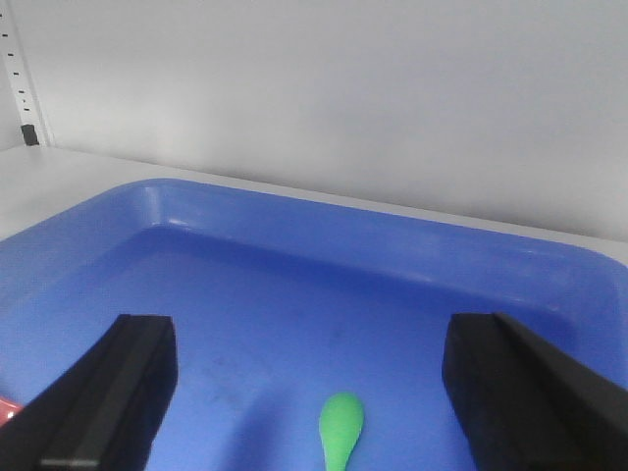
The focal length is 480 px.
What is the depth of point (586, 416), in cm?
6.9
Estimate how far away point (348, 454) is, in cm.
18.1
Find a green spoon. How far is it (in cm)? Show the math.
Position in the image: (340, 421)
Endpoints: (320, 431), (360, 431)
Apparent size = 360 - 320 = 40 px
Real size ~ 1.6 cm
Distance from the camera = focal length * real size / apparent size = 480 * 1.6 / 40 = 19.2 cm
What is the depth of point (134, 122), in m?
0.486
